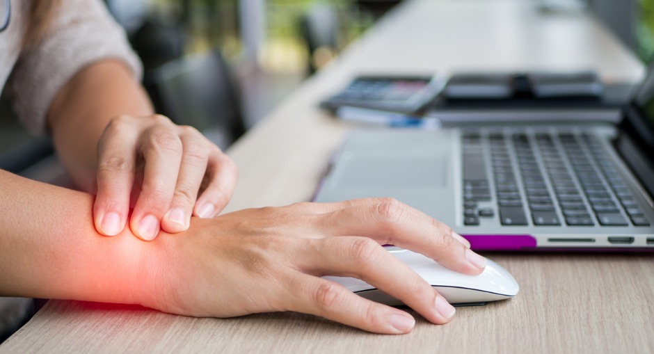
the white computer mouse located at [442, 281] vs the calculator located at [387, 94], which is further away the calculator
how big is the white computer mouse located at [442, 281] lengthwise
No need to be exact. 11 cm
